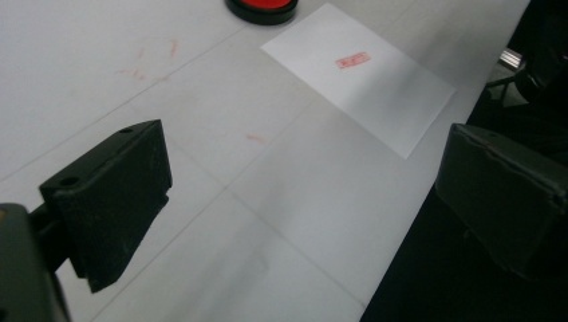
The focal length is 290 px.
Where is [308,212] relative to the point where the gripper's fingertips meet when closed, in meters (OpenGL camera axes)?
(0.011, -0.037, -0.077)

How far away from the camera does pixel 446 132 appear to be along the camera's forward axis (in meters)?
0.24

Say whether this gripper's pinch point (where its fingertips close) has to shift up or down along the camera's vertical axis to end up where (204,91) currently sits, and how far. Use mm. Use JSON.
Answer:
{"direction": "up", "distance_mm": 46}

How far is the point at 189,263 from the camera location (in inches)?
6.22

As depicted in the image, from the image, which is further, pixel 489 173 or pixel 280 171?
pixel 280 171

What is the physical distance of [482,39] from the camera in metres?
0.31

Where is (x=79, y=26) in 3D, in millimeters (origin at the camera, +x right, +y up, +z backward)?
(-156, 103, -219)

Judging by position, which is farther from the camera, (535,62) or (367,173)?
(535,62)

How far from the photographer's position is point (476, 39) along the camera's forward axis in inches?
12.28

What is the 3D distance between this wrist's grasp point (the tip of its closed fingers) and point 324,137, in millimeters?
111

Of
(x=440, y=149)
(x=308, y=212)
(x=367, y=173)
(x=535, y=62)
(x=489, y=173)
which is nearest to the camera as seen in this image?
(x=489, y=173)

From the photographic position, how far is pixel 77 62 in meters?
0.20

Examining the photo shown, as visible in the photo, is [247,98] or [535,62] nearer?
[247,98]

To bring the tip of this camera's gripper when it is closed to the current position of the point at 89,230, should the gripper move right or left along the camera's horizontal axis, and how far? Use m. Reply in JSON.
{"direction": "left", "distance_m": 0.045}

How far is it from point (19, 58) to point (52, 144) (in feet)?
0.25

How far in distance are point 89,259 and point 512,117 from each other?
1.209 ft

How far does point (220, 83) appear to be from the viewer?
219 millimetres

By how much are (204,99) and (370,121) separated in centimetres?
12.8

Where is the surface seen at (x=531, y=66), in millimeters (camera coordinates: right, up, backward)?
(627, 240, -732)

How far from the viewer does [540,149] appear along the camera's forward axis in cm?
22.7

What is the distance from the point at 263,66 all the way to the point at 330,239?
5.69 inches

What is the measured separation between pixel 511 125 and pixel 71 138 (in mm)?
370

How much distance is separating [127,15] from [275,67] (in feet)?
0.42

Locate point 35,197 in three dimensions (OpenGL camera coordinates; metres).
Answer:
(-0.136, -0.020, -0.158)

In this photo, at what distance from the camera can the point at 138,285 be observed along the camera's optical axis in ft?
0.49

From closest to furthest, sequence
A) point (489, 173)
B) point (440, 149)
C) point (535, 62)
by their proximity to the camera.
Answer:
1. point (489, 173)
2. point (440, 149)
3. point (535, 62)

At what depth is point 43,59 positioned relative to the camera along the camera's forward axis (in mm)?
200
